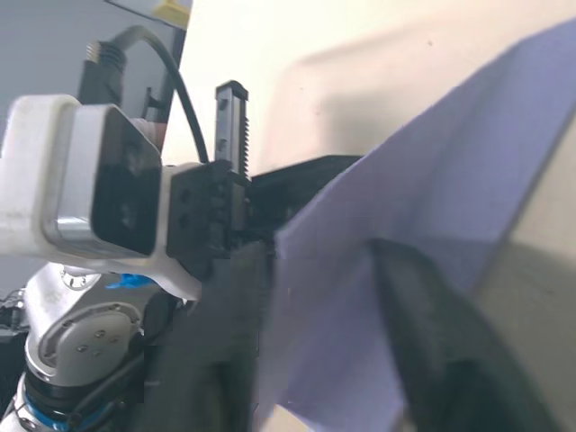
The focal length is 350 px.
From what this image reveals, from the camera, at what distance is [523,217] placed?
0.359 feet

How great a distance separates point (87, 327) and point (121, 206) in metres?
0.142

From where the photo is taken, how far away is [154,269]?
0.140 meters

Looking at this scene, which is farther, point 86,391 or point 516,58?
point 86,391

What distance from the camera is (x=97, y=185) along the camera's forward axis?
0.092 metres

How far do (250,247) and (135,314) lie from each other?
179mm

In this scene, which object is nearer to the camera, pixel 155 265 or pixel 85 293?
pixel 155 265

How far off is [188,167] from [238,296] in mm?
97

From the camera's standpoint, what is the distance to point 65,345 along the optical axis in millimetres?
206

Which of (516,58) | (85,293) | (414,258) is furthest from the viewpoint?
(85,293)

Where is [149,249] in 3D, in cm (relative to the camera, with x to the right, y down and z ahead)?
(-5.1, 1.3, 13.0)

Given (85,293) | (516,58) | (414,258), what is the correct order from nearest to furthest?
(414,258), (516,58), (85,293)

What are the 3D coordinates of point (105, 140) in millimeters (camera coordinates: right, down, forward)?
(-50, -20, 96)

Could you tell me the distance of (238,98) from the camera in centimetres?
17.9

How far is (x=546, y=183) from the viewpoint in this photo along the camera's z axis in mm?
106

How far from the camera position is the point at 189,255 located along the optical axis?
0.144 meters

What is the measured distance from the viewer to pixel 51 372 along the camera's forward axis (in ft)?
0.699

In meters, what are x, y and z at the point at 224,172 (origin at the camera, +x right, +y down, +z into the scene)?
(-0.028, -0.018, 0.155)

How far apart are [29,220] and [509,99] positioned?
14.7cm

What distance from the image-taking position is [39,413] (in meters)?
0.232

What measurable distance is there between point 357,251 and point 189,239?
7.5cm

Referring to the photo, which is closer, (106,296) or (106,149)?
(106,149)

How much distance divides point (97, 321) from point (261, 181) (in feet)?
0.458
